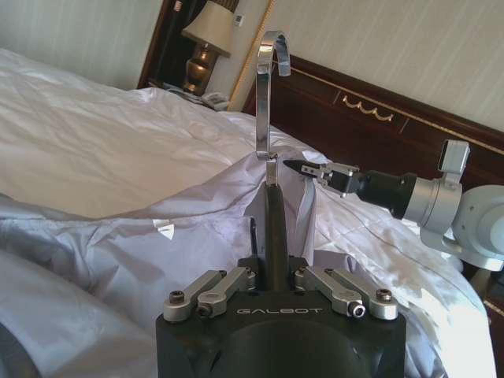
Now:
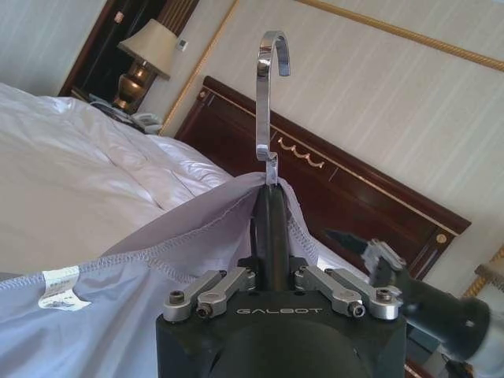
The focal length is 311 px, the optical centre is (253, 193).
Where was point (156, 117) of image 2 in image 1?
[223, 95]
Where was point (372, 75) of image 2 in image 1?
[443, 11]
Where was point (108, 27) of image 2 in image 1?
[170, 17]
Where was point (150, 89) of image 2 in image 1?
[214, 69]
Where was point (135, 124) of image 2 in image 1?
[206, 104]
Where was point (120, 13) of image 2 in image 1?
[178, 2]
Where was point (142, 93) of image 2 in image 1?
[207, 74]
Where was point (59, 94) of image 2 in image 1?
[138, 86]
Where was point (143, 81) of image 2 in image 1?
[207, 63]
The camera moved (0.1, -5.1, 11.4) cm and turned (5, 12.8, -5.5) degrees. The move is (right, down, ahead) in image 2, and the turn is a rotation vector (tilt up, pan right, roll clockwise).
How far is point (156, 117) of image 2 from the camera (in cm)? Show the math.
In image 1: (223, 95)
Lens distortion: small
Corrected for the turn = (223, 95) rotated by (-5, -12.8, 5.5) degrees = (160, 115)
Disparity in x = 160 - 156 = 4 px, too small to triangulate
Depth by eye ≈ 245.1 cm
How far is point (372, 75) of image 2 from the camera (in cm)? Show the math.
In image 1: (443, 11)
Lens distortion: small
Corrected for the turn = (443, 11) rotated by (-5, -12.8, 5.5) degrees = (365, 75)
Disparity in x = 365 - 372 = -7 px, too small to triangulate
Depth by eye ≈ 190.2 cm
